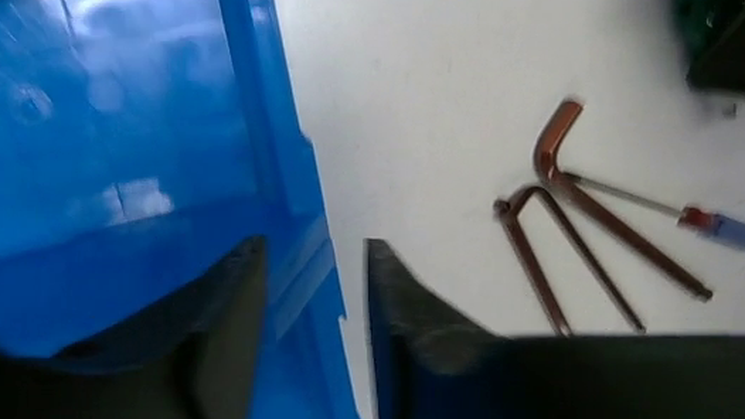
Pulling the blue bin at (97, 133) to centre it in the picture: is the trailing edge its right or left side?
left
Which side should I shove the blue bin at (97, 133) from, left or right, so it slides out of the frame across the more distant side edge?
left
